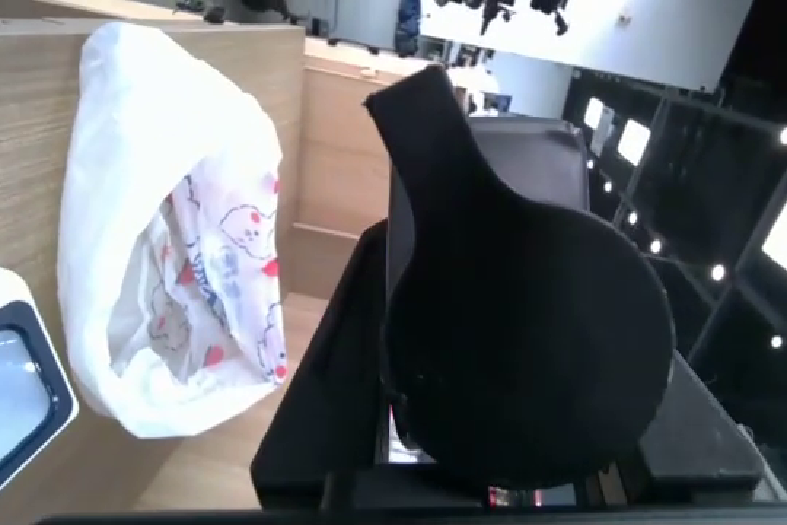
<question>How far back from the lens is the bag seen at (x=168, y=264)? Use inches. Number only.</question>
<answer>18.6</answer>
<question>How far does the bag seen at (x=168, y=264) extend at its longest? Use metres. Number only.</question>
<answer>0.314</answer>
